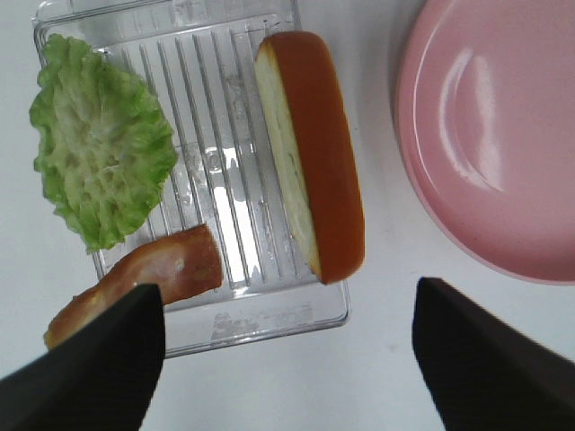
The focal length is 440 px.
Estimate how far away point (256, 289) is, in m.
0.294
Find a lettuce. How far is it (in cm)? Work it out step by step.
Position in the image: (104, 162)
Edges: (38, 80), (153, 207)
Size in the image = sqrt((153 - 38)**2 + (207 - 80)**2) = 171 px
Actual size ~ 9.8 cm
Distance = focal length * actual size / size in the image = 440 * 9.8 / 171 = 25.2 cm
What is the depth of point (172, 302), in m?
0.288
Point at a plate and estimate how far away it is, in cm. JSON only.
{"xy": [486, 101], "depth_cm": 27.5}
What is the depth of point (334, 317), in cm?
29.8
